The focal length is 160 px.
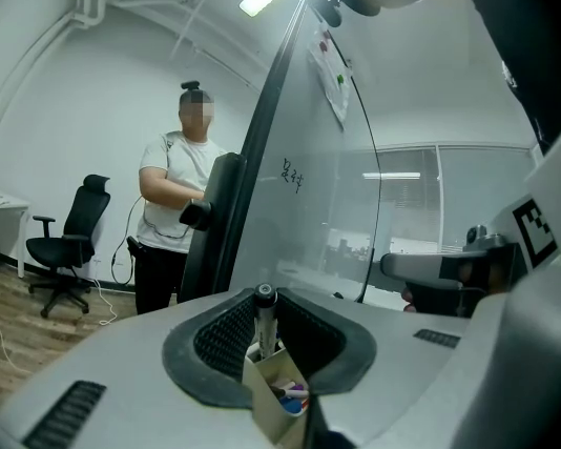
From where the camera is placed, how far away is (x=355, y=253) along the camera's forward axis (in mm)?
598

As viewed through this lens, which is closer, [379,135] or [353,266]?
[353,266]

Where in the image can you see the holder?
(277, 395)

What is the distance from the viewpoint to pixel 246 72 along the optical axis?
70.08 inches

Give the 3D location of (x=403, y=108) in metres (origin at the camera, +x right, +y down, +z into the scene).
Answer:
(1.711, -1.516, 1.542)

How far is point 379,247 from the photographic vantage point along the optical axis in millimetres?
1624

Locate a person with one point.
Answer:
(177, 218)

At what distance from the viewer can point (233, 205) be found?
12.8 centimetres

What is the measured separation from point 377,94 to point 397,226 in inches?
78.26

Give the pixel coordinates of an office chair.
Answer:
(63, 246)

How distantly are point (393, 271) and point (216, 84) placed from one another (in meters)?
2.766

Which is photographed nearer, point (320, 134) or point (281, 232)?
point (281, 232)

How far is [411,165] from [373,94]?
4.371 ft

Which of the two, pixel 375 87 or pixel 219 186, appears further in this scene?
pixel 375 87

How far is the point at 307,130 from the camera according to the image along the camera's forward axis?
0.217 metres

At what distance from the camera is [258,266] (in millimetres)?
175

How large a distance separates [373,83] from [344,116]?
101.99 inches

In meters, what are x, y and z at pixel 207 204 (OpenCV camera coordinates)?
(-0.058, -0.015, 0.117)

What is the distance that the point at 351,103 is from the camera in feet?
1.332

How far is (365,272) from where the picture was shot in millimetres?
942

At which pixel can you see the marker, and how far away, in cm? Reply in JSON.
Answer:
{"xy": [267, 323], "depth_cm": 10.7}
